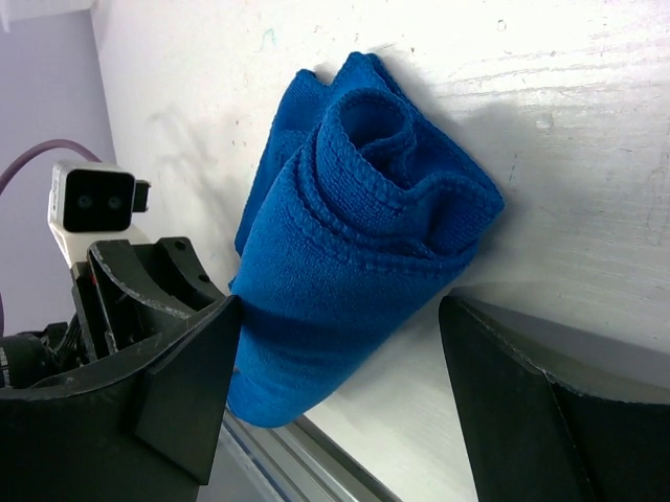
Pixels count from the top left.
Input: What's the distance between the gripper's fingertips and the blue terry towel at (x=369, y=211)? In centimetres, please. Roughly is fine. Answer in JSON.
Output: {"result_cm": 6}
